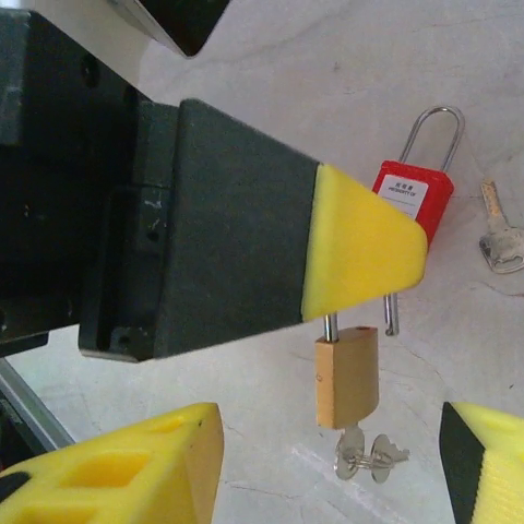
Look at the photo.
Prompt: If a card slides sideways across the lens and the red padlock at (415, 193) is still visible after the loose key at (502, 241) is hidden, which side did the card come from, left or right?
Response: right

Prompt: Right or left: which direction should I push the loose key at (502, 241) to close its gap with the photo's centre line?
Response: left

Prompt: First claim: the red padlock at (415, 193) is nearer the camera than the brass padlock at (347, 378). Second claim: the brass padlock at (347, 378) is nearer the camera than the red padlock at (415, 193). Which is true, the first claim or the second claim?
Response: the second claim

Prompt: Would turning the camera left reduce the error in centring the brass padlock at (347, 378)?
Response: no

